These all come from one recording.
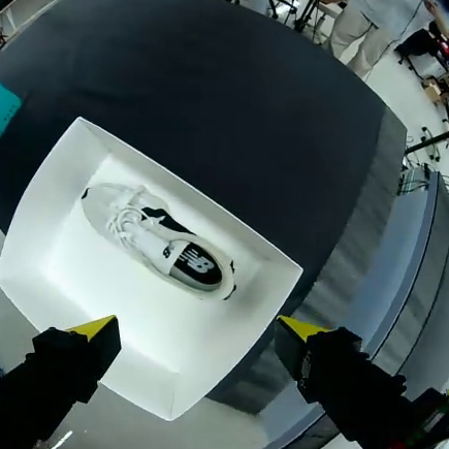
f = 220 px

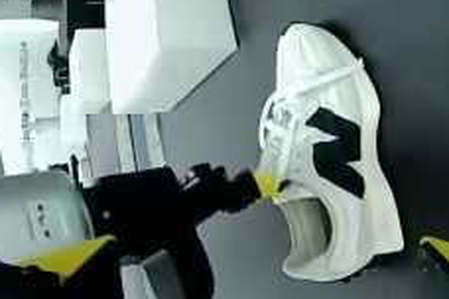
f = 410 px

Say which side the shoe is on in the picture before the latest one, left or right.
Left.
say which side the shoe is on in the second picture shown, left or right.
Right.
